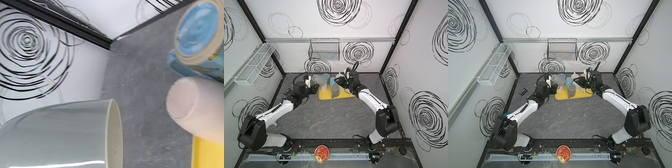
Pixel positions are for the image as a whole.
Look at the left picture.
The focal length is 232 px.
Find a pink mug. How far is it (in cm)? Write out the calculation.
Pixel: (207, 108)
Opposite edges: (199, 137), (220, 82)
Size in pixels = √((220 - 199)² + (137 - 82)²) = 59 px
True size ≈ 7.2 cm
Depth = focal length · true size / size in pixels = 232 · 7.2 / 59 = 28.3 cm
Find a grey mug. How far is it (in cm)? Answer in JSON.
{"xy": [56, 148], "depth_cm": 18.7}
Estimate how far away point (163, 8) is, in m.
0.601
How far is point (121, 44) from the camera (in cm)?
72.1
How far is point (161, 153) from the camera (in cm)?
45.4
